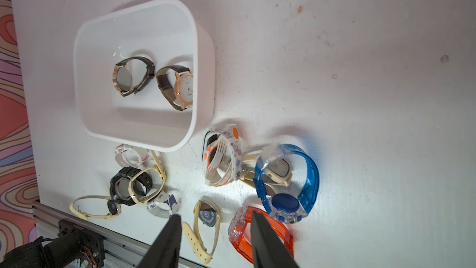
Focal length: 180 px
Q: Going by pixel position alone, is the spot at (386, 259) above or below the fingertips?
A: Below
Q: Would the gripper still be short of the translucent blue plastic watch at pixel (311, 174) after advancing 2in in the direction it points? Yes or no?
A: Yes
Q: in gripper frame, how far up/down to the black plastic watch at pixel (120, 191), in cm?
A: down by 16.8
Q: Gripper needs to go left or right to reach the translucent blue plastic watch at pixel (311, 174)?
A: right
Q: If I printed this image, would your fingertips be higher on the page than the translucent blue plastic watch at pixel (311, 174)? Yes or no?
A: No
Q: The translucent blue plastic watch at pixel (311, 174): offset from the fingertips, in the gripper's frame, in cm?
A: right by 9.9, down by 5.2, forward by 9.3
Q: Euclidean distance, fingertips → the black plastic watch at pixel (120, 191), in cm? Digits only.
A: 30.6
